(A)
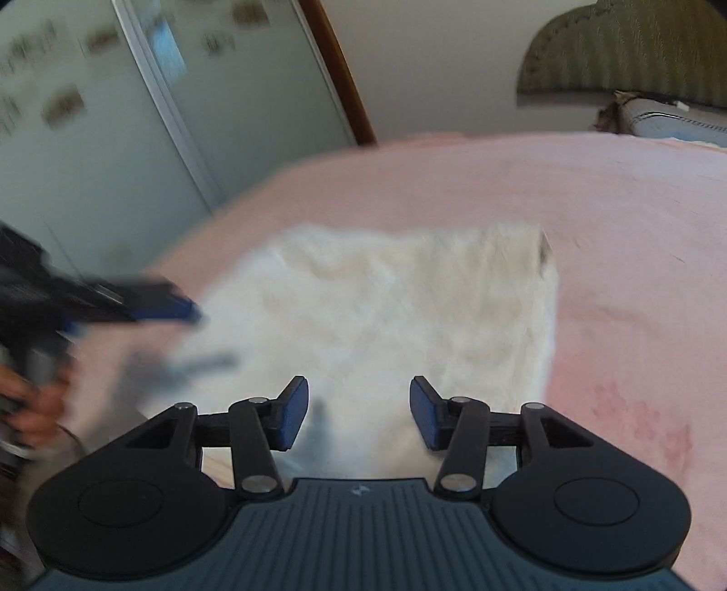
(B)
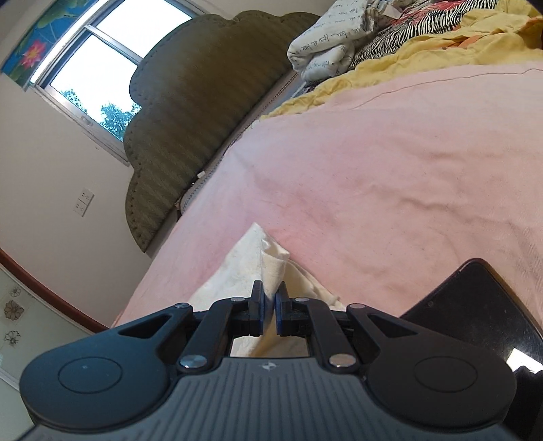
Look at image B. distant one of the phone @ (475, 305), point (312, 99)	Point (312, 99)
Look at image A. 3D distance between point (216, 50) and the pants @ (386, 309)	1193 millimetres
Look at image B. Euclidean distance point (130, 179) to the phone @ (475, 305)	1601 millimetres
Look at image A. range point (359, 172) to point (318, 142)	875 millimetres
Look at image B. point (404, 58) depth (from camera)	310 millimetres
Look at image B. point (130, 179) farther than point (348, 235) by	1159 millimetres
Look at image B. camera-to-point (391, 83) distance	289 millimetres
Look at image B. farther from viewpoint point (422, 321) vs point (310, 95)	Point (310, 95)
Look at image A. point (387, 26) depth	1027 millimetres
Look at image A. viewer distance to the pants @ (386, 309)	222 millimetres
